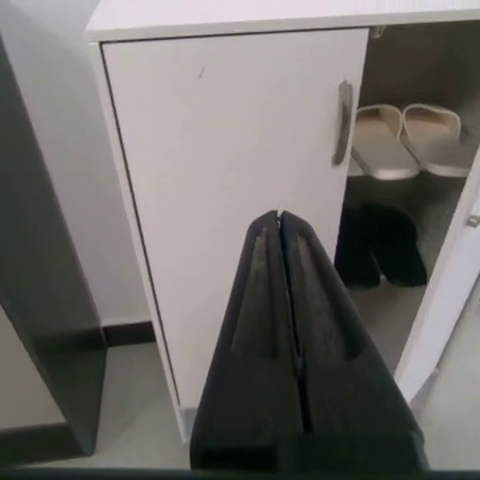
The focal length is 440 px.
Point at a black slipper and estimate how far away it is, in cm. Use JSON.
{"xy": [392, 231], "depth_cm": 73.2}
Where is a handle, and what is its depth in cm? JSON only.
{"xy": [347, 91], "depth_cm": 42.2}
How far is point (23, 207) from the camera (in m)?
0.61
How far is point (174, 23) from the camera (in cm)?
36.8
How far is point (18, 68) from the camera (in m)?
0.60
